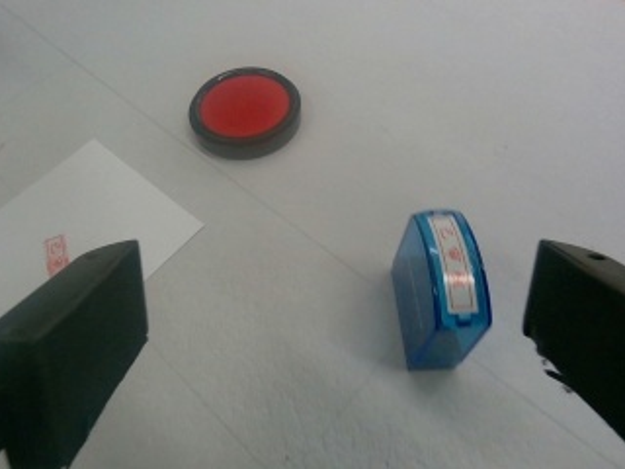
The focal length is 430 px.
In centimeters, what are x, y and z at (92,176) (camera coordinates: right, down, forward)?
(-13.3, -3.5, 25.0)

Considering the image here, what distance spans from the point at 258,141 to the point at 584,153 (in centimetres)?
18.4

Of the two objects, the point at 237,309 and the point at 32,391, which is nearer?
the point at 32,391

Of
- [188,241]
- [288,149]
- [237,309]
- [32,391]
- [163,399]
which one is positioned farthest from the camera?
[288,149]

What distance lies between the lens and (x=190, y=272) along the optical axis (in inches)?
8.43

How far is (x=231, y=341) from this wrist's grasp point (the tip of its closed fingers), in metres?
0.10

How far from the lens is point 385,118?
264 mm

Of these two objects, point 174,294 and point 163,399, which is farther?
point 174,294

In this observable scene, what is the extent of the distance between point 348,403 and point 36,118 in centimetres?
27.1

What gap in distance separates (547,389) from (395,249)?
3.48 inches

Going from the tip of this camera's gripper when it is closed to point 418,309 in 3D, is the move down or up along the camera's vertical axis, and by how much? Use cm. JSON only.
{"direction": "down", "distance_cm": 2.0}

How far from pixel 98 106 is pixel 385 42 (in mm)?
205

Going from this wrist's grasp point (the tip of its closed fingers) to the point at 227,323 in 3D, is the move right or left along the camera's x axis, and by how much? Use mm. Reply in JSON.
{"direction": "left", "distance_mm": 45}

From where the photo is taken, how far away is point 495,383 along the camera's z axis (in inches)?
7.13

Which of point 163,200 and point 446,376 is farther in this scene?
point 163,200

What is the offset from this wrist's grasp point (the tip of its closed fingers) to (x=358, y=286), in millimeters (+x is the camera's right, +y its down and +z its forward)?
(18, 17, 94)

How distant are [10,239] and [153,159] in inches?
3.56

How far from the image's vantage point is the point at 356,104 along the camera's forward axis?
0.27 meters

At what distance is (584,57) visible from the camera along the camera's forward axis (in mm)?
285

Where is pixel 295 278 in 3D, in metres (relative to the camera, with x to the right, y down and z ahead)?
(-0.008, 0.022, 0.210)

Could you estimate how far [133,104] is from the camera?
28.1cm

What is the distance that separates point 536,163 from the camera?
0.792 feet

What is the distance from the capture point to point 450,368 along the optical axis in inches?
7.21

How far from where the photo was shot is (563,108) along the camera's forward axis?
0.860ft

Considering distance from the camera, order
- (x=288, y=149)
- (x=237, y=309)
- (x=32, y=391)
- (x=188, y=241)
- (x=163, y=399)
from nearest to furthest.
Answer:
(x=32, y=391)
(x=163, y=399)
(x=237, y=309)
(x=188, y=241)
(x=288, y=149)

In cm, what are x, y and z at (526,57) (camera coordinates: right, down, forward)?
(14.3, -11.8, 28.8)

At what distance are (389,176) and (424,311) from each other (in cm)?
10.4
